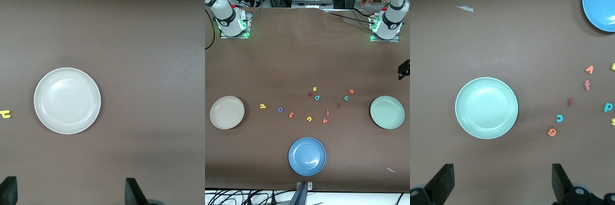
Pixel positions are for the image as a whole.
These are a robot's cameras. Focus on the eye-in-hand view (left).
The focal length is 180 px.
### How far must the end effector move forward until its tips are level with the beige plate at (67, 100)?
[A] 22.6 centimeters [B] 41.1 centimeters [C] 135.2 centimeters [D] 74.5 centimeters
B

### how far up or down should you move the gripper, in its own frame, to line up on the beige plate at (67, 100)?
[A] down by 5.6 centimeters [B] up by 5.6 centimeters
B

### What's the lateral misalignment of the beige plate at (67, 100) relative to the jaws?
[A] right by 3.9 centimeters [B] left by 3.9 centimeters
B

